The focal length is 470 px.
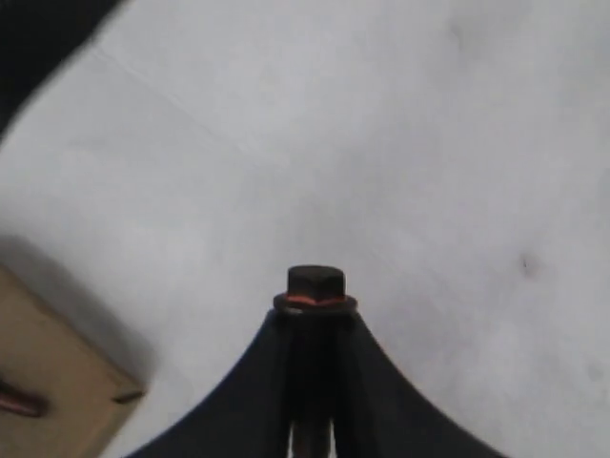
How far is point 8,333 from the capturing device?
0.27 meters

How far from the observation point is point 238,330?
0.26 metres

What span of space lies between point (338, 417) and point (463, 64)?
23.9 centimetres

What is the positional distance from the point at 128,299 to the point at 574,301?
0.25 metres

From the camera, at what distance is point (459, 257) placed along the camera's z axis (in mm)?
264

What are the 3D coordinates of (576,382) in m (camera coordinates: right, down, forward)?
(0.142, 0.091, 0.249)

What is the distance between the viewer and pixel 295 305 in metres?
0.11

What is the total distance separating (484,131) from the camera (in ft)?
0.90

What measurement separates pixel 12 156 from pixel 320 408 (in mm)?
263

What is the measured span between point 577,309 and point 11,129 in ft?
1.12

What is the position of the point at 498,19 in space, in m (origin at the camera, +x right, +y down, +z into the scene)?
(0.116, -0.113, 0.285)

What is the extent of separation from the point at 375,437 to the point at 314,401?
0.147 ft

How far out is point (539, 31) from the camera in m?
0.28

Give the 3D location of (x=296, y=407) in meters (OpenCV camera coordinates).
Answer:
(-0.002, 0.045, 0.108)

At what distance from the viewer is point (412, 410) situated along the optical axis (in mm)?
72

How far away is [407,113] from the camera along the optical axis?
11.00 inches

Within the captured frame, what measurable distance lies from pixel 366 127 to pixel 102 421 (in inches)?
8.52

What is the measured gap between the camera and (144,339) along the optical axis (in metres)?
0.27
